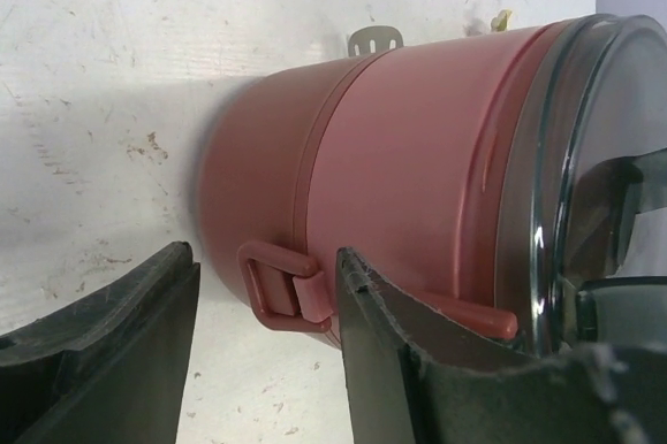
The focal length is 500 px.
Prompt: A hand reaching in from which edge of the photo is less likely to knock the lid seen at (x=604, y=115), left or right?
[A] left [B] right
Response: [A]

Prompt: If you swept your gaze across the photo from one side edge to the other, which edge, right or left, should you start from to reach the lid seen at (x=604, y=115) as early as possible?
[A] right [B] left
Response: [A]

